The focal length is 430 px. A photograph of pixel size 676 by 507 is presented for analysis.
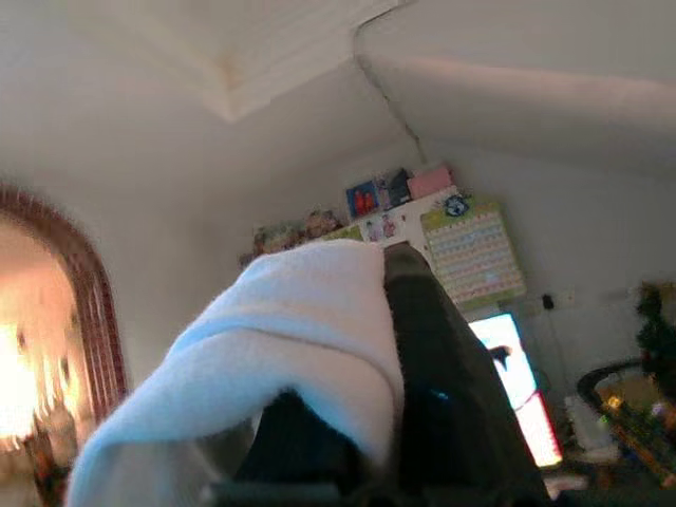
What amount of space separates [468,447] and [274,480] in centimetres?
3.0

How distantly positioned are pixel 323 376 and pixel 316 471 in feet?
0.048

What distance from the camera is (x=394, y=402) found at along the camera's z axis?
7.8 cm

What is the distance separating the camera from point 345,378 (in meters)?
0.075

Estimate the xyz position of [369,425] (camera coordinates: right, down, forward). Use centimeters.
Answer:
(0.5, 3.0, 7.3)

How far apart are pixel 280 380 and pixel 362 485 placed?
0.069 ft

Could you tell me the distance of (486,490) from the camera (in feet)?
0.204

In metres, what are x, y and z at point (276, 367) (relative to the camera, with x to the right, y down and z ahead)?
(-0.010, 0.020, 0.074)

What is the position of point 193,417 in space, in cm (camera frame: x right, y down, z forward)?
(-2.5, 2.9, 7.4)

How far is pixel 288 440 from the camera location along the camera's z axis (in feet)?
0.230

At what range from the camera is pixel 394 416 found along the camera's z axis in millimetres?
77

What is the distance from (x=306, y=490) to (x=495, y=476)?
0.091ft

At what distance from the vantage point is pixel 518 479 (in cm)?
6.3

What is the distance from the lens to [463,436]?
68mm

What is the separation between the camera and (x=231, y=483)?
2.42 inches

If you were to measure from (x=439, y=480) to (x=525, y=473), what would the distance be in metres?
0.013

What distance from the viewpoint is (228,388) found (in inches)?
2.86
